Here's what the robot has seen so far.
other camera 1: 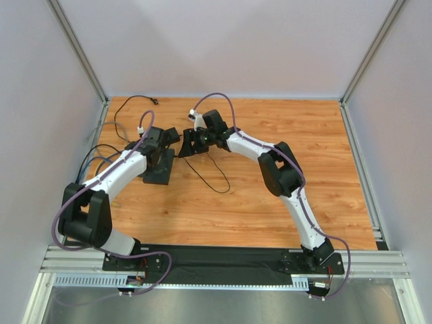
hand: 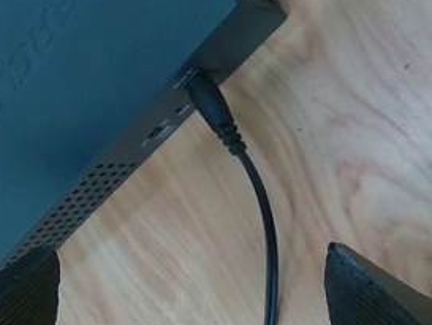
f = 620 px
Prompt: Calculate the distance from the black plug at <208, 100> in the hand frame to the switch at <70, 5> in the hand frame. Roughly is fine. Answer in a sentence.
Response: Measured point to point, the black plug at <208, 100> in the hand frame and the switch at <70, 5> in the hand frame are 0.06 meters apart.

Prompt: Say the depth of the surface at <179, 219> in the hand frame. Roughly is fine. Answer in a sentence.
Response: The distance between the lens and the surface at <179, 219> in the hand frame is 0.20 meters.

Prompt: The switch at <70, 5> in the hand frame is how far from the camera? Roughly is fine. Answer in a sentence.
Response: The distance from the camera to the switch at <70, 5> in the hand frame comes out to 0.20 meters.

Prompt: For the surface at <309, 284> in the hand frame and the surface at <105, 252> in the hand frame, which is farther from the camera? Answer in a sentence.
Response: Measured from the camera, the farther of the surface at <309, 284> in the hand frame and the surface at <105, 252> in the hand frame is the surface at <105, 252> in the hand frame.

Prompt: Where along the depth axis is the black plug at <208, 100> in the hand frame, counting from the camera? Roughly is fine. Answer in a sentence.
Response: Relative to the camera, the black plug at <208, 100> in the hand frame sits at a depth of 0.18 meters.

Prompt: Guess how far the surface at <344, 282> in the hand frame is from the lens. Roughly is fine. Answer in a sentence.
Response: The distance from the camera to the surface at <344, 282> in the hand frame is 0.13 meters.

